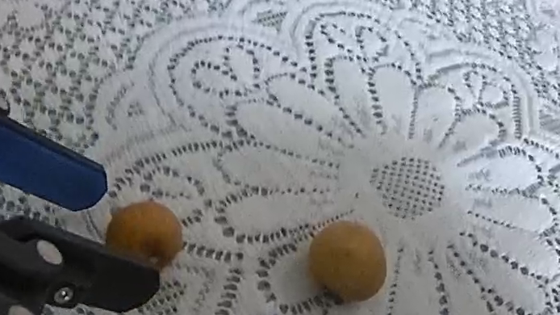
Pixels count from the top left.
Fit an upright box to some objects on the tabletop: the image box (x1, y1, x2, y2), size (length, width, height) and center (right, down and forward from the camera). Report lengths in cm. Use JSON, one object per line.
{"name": "brown round fruit", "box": [308, 221, 387, 301], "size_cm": [2.4, 2.2, 2.2], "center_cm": [2.2, 3.8, 20.4]}

